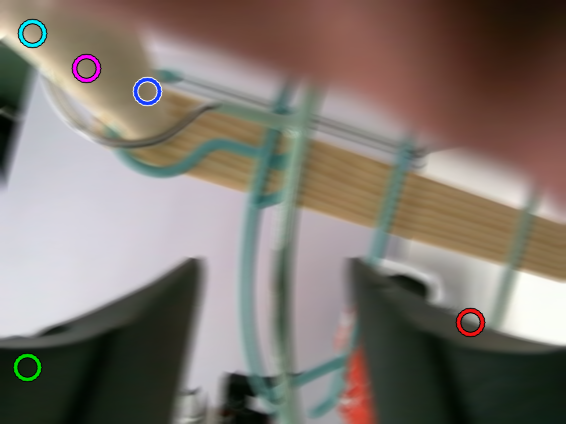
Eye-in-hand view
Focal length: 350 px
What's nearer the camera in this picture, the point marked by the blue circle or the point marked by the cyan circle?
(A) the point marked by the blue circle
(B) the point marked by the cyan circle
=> (B) the point marked by the cyan circle
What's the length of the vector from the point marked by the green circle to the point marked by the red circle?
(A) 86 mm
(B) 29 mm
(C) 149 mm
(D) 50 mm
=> (A) 86 mm
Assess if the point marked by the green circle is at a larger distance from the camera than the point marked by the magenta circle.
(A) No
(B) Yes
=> (A) No
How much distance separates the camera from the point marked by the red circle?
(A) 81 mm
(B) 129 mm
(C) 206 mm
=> (A) 81 mm
